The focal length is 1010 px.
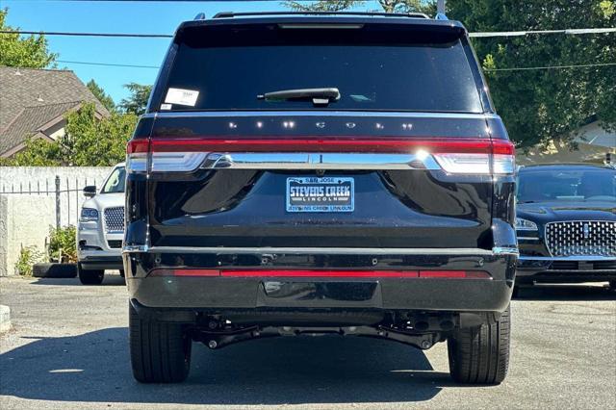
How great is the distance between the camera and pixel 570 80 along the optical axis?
34.6 m

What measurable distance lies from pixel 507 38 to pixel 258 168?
32095mm

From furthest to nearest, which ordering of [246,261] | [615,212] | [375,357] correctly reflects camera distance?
[615,212] → [375,357] → [246,261]

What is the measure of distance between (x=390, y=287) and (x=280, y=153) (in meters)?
0.93

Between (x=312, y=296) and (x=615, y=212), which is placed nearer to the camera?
(x=312, y=296)

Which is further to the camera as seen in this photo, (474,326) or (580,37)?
(580,37)

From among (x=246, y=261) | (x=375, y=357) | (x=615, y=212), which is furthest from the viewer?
(x=615, y=212)

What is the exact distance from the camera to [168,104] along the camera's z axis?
567 centimetres

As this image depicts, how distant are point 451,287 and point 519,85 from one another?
3122cm

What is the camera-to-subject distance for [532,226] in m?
12.0

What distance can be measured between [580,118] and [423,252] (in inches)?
1242

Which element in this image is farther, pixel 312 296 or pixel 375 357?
pixel 375 357

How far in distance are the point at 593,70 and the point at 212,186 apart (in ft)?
104

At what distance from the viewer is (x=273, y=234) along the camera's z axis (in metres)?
5.38

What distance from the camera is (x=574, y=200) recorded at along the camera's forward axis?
12.9 meters

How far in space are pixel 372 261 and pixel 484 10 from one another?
3180 cm

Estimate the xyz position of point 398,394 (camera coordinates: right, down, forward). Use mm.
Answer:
(582, 1210, 6457)

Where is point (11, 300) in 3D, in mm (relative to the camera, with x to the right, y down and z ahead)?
(-3725, 1201, 12664)

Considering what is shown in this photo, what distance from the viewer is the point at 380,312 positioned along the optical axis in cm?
562

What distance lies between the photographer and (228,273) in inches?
213

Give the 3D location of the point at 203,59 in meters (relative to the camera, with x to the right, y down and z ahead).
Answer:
(-0.60, -0.84, 5.81)

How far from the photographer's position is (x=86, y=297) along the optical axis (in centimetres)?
1290

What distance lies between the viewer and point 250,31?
583 cm
